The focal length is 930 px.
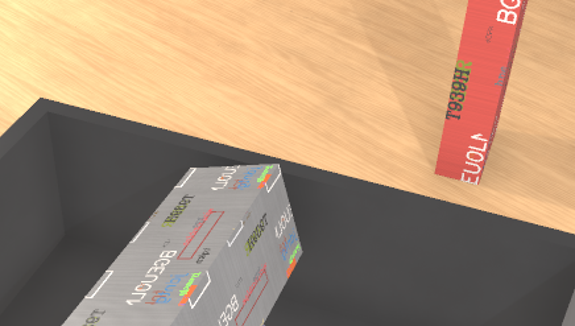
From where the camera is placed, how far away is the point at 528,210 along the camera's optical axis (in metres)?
0.779

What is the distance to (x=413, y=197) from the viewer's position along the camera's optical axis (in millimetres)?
597

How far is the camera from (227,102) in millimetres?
883

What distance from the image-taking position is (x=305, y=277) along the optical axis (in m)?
0.661

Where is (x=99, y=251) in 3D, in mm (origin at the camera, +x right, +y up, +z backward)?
(-144, -68, -711)

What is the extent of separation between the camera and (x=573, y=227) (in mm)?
765

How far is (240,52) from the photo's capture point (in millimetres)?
955

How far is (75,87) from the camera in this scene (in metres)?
0.889

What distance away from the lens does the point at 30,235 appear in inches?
26.41

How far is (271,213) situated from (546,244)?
0.172 metres

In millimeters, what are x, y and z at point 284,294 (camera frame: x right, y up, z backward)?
(-2, -97, -679)

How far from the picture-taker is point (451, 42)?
990 mm

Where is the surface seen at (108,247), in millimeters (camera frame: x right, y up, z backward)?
(-138, -65, -715)
